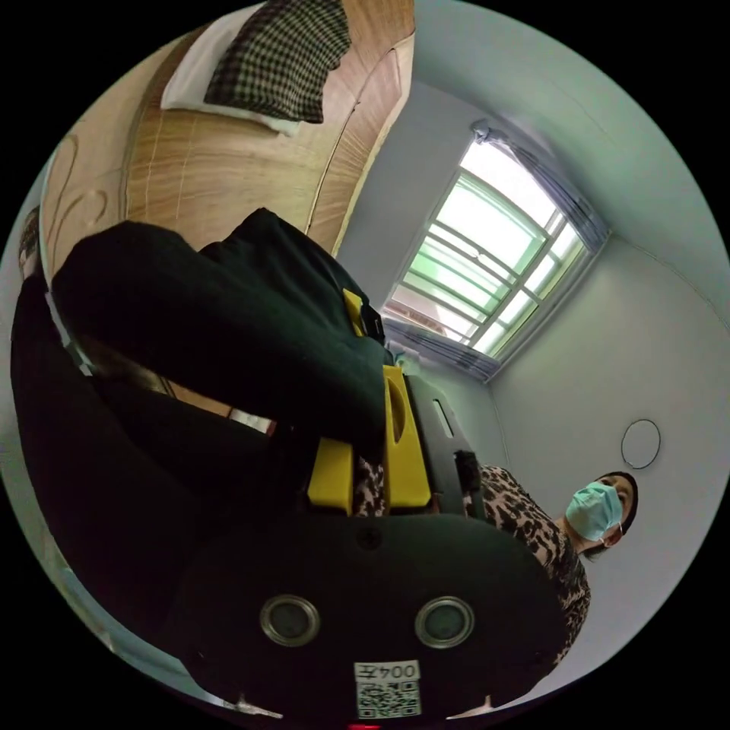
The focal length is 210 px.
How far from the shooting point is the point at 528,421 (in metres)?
2.521

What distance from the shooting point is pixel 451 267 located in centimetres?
254.8

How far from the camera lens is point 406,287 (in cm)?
298.7

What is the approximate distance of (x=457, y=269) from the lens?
100.17 inches

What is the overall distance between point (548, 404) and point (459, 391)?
140.2 cm

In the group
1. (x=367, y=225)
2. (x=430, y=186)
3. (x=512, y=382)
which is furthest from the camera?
(x=512, y=382)

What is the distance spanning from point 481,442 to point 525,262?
2552 millimetres

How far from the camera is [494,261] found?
2.287 metres

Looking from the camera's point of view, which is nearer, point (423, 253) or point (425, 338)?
point (423, 253)

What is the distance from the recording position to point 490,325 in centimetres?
294.0

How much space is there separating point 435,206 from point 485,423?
305.7 centimetres

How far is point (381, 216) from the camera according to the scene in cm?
211.2

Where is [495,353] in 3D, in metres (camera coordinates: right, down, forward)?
(2.110, -0.314, 3.235)

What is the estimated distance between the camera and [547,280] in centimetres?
218.1

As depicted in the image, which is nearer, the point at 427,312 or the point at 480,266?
the point at 480,266

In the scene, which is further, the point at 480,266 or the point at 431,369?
the point at 431,369

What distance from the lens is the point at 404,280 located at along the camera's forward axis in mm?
2885

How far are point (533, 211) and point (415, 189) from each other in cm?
145.3

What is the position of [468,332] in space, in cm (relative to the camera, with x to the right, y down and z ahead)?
(161.5, -63.8, 324.6)

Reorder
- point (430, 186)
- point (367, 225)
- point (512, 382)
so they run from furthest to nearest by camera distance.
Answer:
point (512, 382), point (367, 225), point (430, 186)

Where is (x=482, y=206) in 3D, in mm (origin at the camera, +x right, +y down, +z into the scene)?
(1328, -1942, 1866)

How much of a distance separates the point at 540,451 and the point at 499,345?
1.766 metres

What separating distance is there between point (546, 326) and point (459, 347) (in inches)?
55.62
